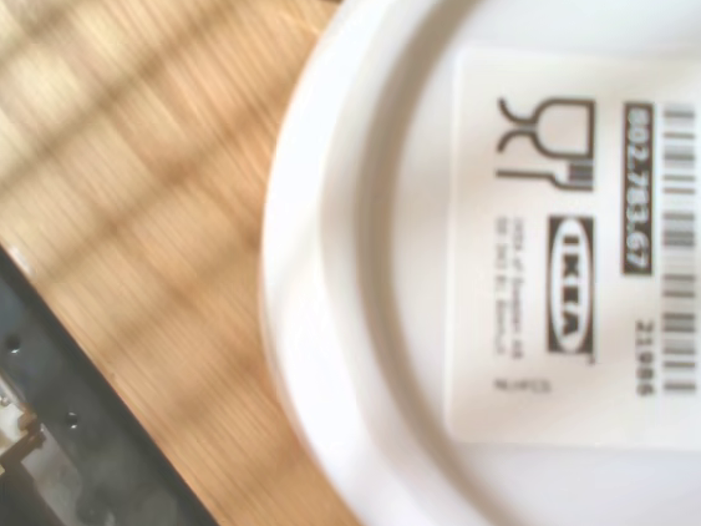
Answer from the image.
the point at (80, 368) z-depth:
0.24 m
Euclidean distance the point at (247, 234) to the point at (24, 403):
0.12 m
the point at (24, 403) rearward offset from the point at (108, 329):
0.08 m
